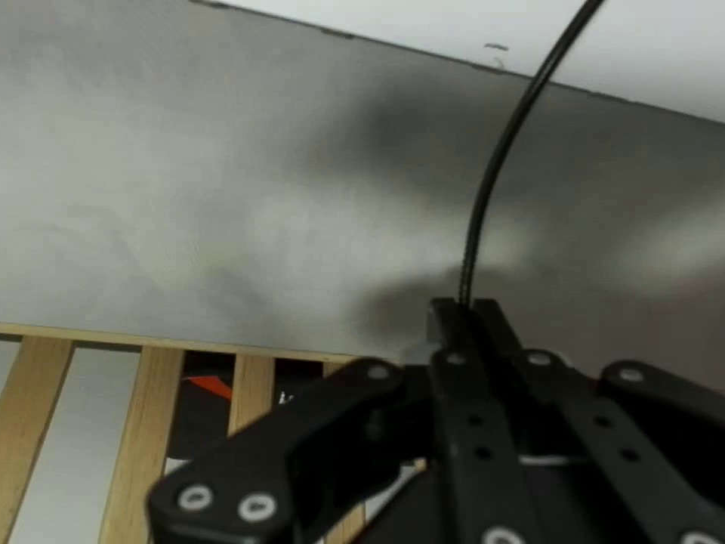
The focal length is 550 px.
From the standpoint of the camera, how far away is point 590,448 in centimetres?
9.0

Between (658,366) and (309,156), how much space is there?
22.7 cm

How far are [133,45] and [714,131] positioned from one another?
0.633ft

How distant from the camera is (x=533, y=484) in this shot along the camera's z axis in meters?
0.089

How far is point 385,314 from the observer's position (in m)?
0.248

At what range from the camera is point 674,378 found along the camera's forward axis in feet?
0.391

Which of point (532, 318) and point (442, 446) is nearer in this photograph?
point (442, 446)

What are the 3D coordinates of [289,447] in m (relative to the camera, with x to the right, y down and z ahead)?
(-0.013, 0.030, 0.095)

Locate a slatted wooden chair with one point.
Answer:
(0,438)

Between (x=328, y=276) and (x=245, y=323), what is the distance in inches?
1.79

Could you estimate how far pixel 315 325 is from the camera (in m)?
0.249

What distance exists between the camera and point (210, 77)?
164 millimetres

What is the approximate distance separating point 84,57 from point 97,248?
74mm

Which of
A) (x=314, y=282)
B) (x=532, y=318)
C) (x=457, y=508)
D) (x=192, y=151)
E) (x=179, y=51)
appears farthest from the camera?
(x=532, y=318)

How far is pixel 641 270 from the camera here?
9.55 inches

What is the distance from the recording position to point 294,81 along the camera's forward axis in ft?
0.549

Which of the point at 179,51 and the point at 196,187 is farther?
the point at 196,187

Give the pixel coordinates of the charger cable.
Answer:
(490,178)

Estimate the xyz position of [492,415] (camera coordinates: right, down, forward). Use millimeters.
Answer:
(23, 26, 98)
